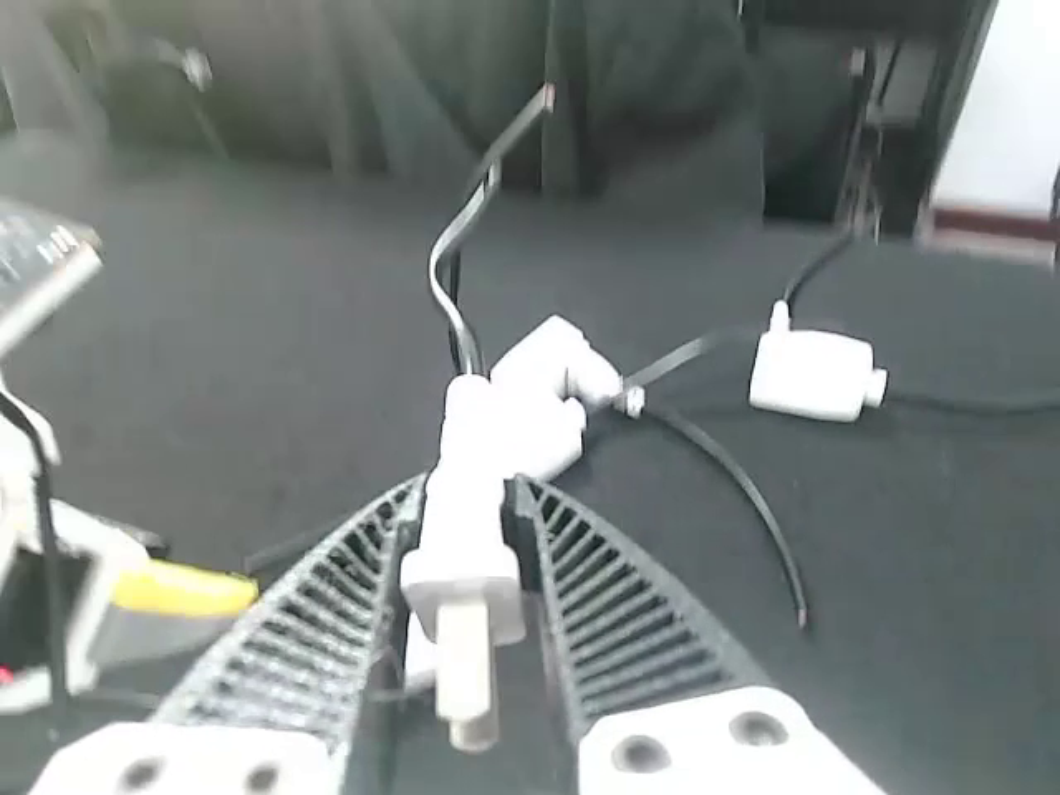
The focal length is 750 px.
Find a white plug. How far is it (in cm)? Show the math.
Position in the image: (812, 373)
Opposite edges: (757, 349), (882, 400)
Apparent span = sqrt((882 - 757)**2 + (400 - 349)**2) = 135 px
Real span ~ 5.7 cm
Depth = focal length * real span / apparent span = 750 * 5.7 / 135 = 31.7 cm
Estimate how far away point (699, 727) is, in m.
0.075
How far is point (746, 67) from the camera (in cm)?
46.5
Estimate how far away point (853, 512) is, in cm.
30.1
